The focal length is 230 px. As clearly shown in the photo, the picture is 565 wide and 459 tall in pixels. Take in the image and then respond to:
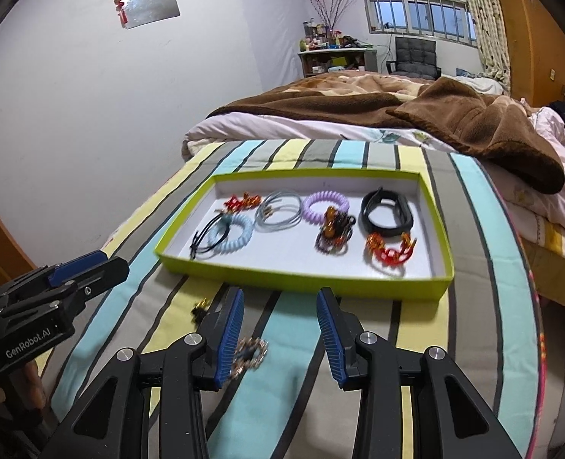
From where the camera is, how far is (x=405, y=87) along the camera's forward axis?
80.4 centimetres

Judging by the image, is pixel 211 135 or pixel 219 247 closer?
pixel 219 247

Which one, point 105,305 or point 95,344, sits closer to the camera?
point 95,344

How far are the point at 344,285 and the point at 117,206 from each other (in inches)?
53.22

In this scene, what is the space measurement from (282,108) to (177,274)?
64.6cm

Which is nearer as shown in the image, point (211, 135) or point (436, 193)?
point (436, 193)

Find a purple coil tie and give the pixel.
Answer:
(326,205)

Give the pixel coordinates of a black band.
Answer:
[386, 212]

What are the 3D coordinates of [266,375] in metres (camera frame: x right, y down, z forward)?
(-0.011, 0.106, 0.147)

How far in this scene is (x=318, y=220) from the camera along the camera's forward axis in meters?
0.247

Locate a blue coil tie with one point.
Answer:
(231,233)

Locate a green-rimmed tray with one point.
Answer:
(443,277)

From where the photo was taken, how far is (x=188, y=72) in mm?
1162

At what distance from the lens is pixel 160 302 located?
0.210m

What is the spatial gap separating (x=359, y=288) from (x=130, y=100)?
4.605 ft

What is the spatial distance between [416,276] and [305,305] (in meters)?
0.103

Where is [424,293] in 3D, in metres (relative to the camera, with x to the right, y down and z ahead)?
(0.111, 0.049, 0.154)

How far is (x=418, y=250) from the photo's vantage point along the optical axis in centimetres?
20.0

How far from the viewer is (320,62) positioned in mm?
2083

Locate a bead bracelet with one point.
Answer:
(331, 235)

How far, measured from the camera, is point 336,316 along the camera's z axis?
9.2cm

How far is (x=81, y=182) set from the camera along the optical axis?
33.97 inches
